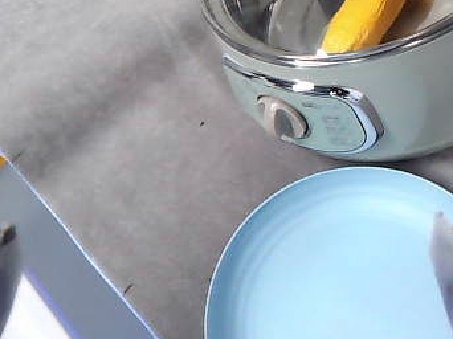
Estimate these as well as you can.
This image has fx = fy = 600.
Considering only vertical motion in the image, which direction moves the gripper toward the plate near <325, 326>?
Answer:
down
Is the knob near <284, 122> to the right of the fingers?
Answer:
yep
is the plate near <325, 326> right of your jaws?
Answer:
yep
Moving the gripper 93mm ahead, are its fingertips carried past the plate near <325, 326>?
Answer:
nope
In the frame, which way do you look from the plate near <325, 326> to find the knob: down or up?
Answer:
up
